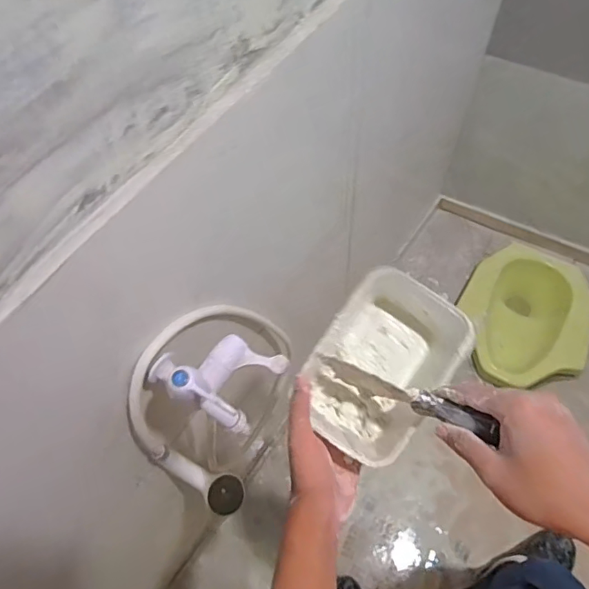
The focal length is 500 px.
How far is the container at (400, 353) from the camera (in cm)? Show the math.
Opposite edges: (434, 292), (329, 443)
True size ≈ 18.7 cm
Size in pixels = √((434 - 329)² + (443 - 292)²) = 184 px
Distance = focal length · true size / size in pixels = 500 · 18.7 / 184 = 50.8 cm
